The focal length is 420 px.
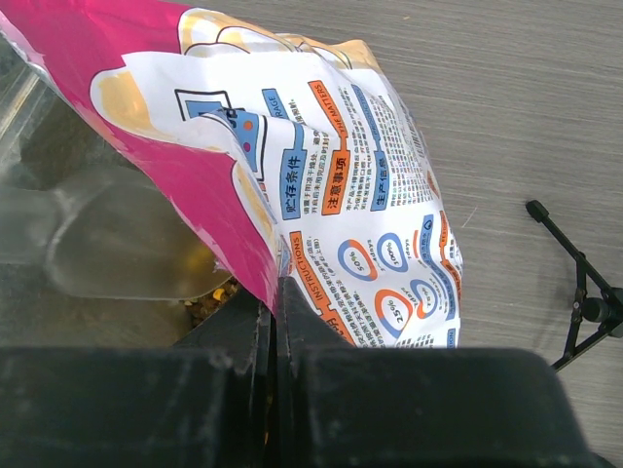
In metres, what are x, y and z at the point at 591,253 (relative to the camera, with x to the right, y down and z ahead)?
(0.288, 0.020, 0.449)

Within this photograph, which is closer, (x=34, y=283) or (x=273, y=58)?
(x=34, y=283)

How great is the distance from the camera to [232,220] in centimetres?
11.5

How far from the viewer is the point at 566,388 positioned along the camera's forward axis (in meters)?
0.441

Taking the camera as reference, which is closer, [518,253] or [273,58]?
[273,58]

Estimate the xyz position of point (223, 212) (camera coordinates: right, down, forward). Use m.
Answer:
(-0.025, -0.006, 0.115)

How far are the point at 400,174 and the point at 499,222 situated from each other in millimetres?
254

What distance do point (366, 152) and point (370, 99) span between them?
3.7 centimetres

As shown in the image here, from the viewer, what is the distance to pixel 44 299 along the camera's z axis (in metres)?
0.158

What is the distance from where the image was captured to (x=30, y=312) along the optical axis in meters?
0.156

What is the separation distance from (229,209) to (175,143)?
0.093 feet

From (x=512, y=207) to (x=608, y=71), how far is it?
0.592 feet

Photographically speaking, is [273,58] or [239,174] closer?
[239,174]

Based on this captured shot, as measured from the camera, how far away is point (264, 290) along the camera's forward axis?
10.6 centimetres

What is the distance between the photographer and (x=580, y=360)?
0.443 m

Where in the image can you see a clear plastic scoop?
(125, 244)

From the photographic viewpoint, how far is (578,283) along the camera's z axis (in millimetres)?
424

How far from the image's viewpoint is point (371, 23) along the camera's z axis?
43.5cm
